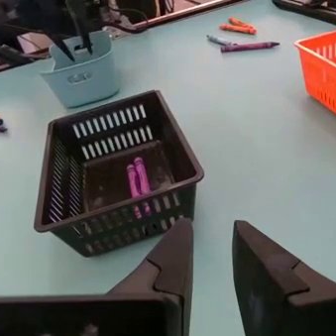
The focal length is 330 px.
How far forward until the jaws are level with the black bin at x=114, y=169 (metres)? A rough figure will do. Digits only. 0.21
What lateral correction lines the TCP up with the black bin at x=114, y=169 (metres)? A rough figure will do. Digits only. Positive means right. -0.08
